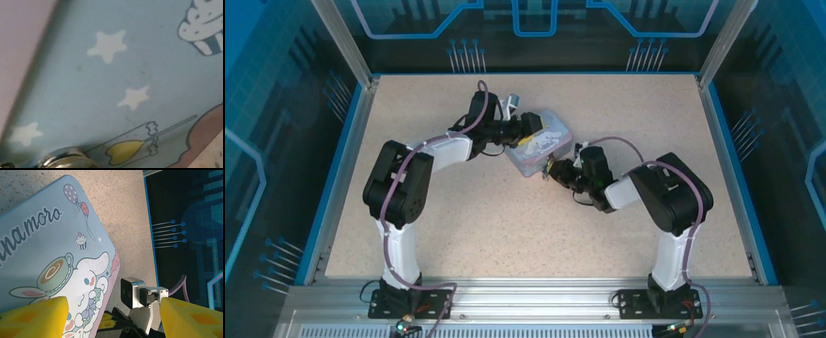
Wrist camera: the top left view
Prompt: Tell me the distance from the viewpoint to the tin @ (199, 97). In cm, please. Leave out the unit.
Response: 7.8

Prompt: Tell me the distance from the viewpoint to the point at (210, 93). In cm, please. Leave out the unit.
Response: 7.9

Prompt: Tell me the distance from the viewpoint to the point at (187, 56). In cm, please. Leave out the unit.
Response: 6.8

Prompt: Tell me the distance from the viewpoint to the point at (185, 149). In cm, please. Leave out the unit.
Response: 9.2

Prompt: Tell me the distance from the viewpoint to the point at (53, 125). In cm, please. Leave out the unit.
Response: 6.8

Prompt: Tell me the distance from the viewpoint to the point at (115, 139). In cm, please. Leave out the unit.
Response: 7.8

